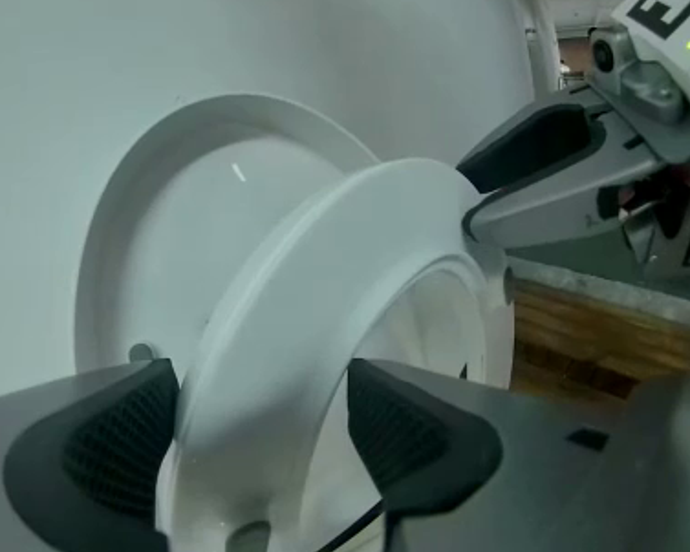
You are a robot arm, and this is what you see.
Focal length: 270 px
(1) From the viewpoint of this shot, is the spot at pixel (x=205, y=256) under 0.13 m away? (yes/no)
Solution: no
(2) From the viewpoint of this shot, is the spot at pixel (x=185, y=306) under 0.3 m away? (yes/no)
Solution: yes
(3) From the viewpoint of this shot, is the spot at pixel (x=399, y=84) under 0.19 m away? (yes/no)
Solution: no
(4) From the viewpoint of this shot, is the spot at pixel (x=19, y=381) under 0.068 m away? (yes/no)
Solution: no
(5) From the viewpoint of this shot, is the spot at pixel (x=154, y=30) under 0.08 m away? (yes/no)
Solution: no
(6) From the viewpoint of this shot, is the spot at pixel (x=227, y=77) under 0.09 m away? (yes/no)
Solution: no
